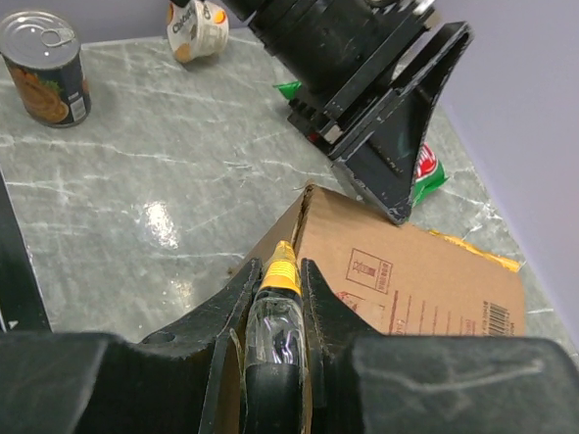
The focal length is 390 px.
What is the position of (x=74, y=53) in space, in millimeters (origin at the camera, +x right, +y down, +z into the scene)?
(-223, -170, 401)

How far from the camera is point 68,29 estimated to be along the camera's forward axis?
0.41 metres

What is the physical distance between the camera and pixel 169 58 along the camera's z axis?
0.56 meters

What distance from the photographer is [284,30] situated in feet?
0.67

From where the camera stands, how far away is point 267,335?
0.09m

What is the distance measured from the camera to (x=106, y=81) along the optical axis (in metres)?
0.52

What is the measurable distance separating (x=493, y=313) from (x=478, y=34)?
55.2 centimetres

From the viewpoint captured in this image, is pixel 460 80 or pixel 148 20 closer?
pixel 148 20

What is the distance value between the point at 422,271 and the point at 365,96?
0.407ft

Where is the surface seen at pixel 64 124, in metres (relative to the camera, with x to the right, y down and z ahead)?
(-0.275, -0.113, 0.471)

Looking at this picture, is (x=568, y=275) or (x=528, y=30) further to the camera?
(x=568, y=275)

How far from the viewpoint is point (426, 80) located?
217 millimetres

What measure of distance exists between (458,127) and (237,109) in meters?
0.43

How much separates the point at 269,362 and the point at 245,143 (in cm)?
49.8

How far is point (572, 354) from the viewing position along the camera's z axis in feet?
2.09

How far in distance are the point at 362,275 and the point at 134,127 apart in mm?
395

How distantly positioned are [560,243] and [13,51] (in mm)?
793

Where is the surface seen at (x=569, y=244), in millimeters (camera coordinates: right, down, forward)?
(458, 45, 617)

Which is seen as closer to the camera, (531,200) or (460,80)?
(531,200)

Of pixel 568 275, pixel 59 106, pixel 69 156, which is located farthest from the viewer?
pixel 568 275

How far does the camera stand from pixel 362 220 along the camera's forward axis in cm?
25.9

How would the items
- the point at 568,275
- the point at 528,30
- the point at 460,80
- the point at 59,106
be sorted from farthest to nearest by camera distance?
the point at 460,80 > the point at 568,275 > the point at 528,30 > the point at 59,106

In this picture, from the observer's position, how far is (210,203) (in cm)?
50.8
